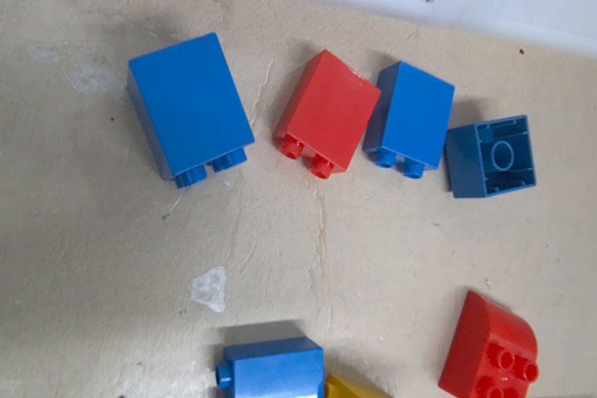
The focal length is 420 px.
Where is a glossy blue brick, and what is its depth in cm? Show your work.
Pixel: (270, 376)
Endpoints: (224, 397), (325, 384)
Apparent span = sqrt((325 - 224)^2 + (397 - 384)^2) = 102 px
Actual span: about 4.1 cm
Depth = focal length * actual span / apparent span = 420 * 4.1 / 102 = 16.9 cm
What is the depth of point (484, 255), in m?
0.217
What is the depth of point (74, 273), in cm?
16.0
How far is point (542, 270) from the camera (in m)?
0.229
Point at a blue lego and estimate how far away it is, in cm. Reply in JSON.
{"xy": [183, 94], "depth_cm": 14.3}
